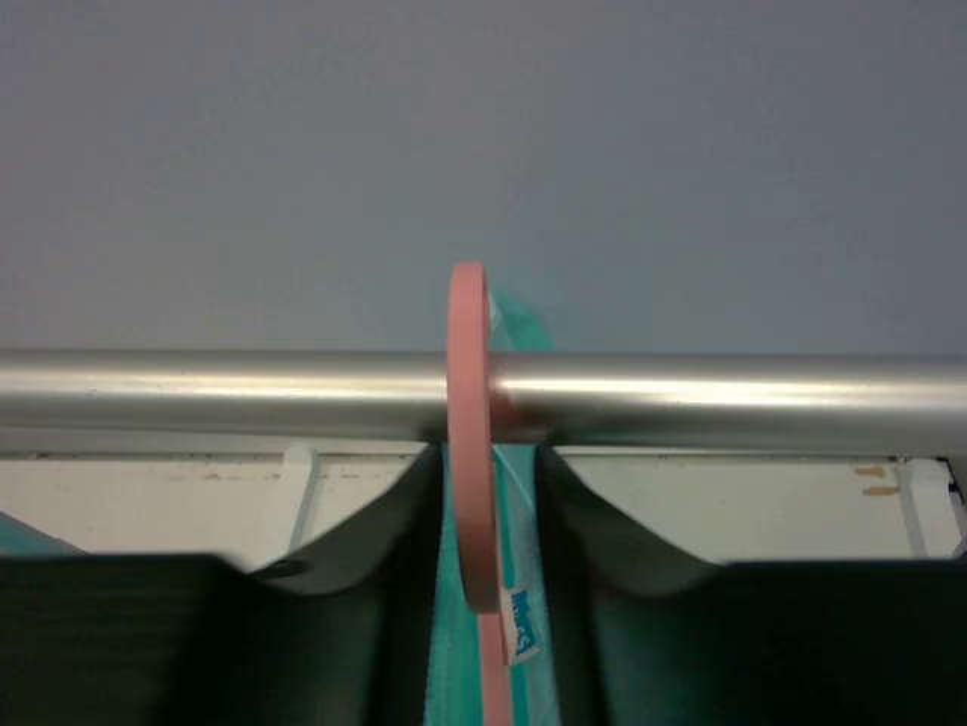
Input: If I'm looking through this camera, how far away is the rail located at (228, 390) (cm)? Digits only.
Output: 12.6
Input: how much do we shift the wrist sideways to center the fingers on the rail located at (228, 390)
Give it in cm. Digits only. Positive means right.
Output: -5.5
